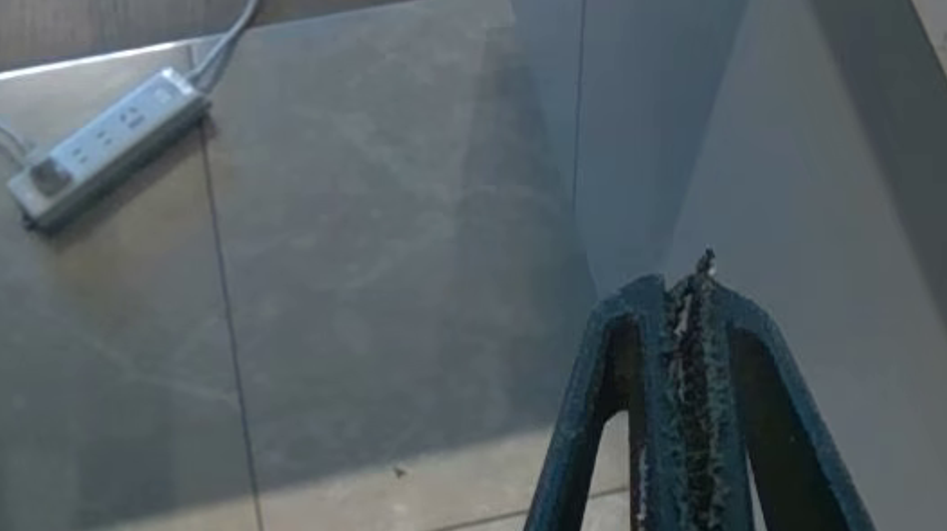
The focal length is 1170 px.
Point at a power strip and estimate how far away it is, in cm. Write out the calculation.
Location: (58, 186)
Edge pixels: (23, 212), (191, 86)
Size in the image = sqrt((191 - 23)**2 + (212 - 86)**2) = 210 px
Actual size ~ 20.1 cm
Depth = focal length * actual size / size in the image = 1170 * 20.1 / 210 = 112.0 cm
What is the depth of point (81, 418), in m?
1.04
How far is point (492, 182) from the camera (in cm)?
115.6
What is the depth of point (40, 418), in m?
1.04
